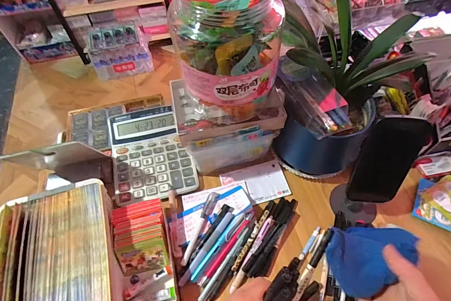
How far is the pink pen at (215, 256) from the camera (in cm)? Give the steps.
Edges: (253, 211), (197, 283)
Physical span across the view: about 15.7 cm
Span in the image = sqrt((253 - 197)^2 + (283 - 211)^2) = 91 px
Focal length: about 270 px
Distance = focal length * physical span / span in the image = 270 * 15.7 / 91 = 46.6 cm
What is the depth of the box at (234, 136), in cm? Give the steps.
Edges: (174, 116), (287, 116)
Physical span across the view: about 22.0 cm
Span in the image = 287 - 174 = 113 px
Distance = focal length * physical span / span in the image = 270 * 22.0 / 113 = 52.6 cm
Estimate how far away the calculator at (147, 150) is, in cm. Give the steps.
Edges: (142, 109), (158, 199)
Physical span across the view: about 18.4 cm
Span in the image = sqrt((158 - 142)^2 + (199 - 109)^2) = 91 px
Distance = focal length * physical span / span in the image = 270 * 18.4 / 91 = 54.6 cm
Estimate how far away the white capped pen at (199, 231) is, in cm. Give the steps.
Edges: (215, 192), (182, 265)
Physical span across the view: about 14.4 cm
Span in the image = sqrt((215 - 182)^2 + (265 - 192)^2) = 80 px
Distance = focal length * physical span / span in the image = 270 * 14.4 / 80 = 48.6 cm
